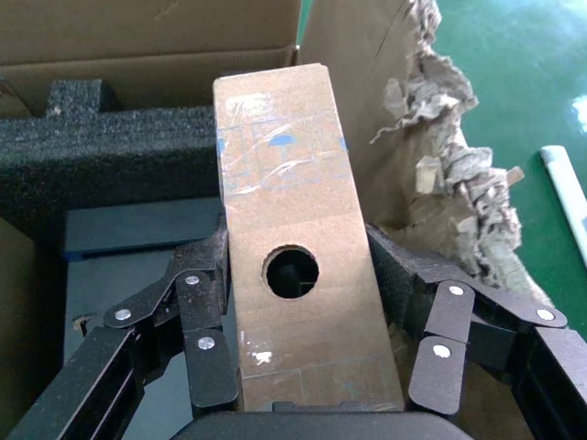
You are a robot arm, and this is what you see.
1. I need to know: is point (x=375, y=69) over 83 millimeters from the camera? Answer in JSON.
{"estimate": true}
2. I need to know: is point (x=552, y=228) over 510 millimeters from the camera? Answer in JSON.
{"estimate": true}
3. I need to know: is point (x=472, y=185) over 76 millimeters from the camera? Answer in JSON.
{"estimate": true}
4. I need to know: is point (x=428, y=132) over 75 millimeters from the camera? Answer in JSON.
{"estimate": true}
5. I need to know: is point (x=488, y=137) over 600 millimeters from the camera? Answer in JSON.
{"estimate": true}
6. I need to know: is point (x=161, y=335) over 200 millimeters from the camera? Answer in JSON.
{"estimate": false}
